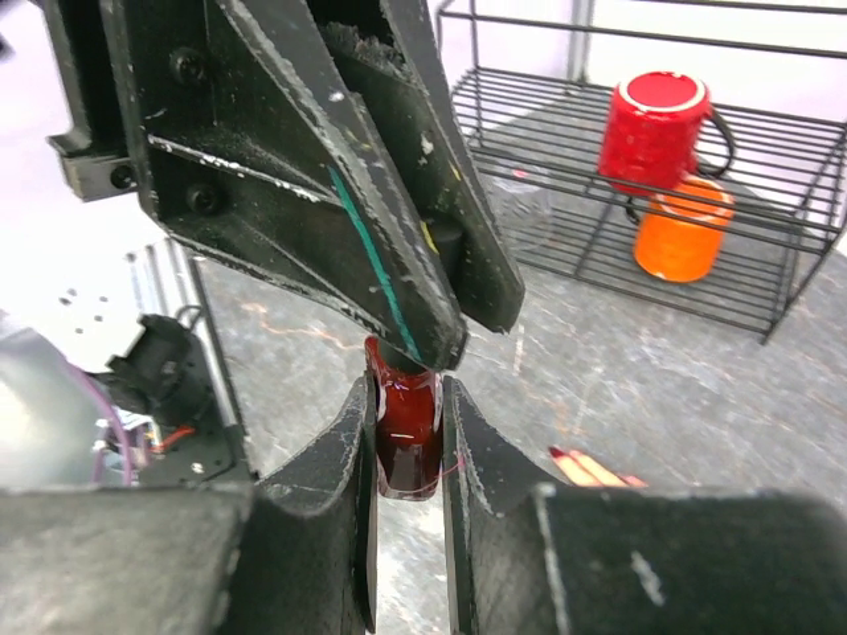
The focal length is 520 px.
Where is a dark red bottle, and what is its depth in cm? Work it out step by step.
Pixel: (410, 435)
Endpoints: (377, 420), (440, 413)
Apparent size = √((440 - 377)² + (420 - 413)²) = 63 px
True size ≈ 1.5 cm
Distance = focal length · true size / apparent size = 520 · 1.5 / 63 = 12.4 cm
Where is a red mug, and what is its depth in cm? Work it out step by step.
Pixel: (659, 109)
Endpoints: (644, 75), (675, 187)
Apparent size = √((675 - 644)² + (187 - 75)²) = 116 px
True size ≈ 10.7 cm
Distance = focal length · true size / apparent size = 520 · 10.7 / 116 = 48.0 cm
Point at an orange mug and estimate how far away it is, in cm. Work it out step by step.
Pixel: (678, 250)
Endpoints: (644, 214), (720, 242)
Apparent size = √((720 - 644)² + (242 - 214)²) = 81 px
True size ≈ 8.3 cm
Distance = focal length · true size / apparent size = 520 · 8.3 / 81 = 53.3 cm
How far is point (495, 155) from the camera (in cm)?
62.3
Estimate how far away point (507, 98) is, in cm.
80.4
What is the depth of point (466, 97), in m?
0.827
